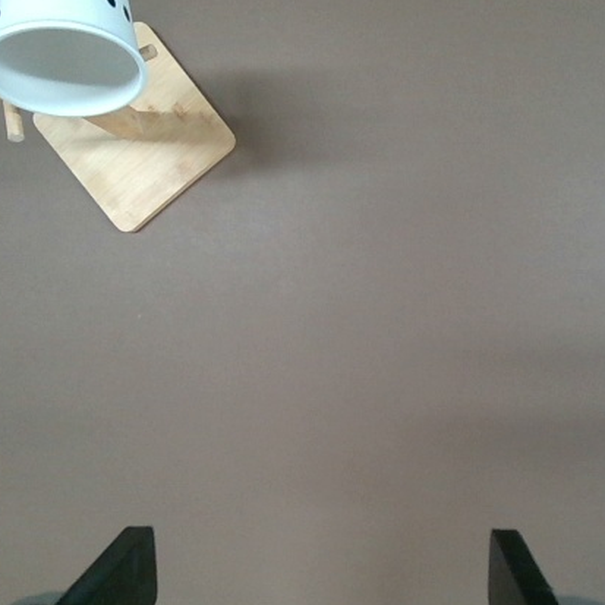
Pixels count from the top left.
Calculate the gripper-frame translation, excluding approach, that aligns the gripper with the white cup.
A. left: 164 millimeters and up: 221 millimeters
B. right: 164 millimeters and down: 221 millimeters
C. left: 164 millimeters and down: 221 millimeters
D. right: 164 millimeters and up: 221 millimeters
A. left: 164 millimeters and up: 221 millimeters

If the end effector travels 270 millimeters straight along where it's pointed, does it stop short of the white cup?
A. No
B. Yes
A. No

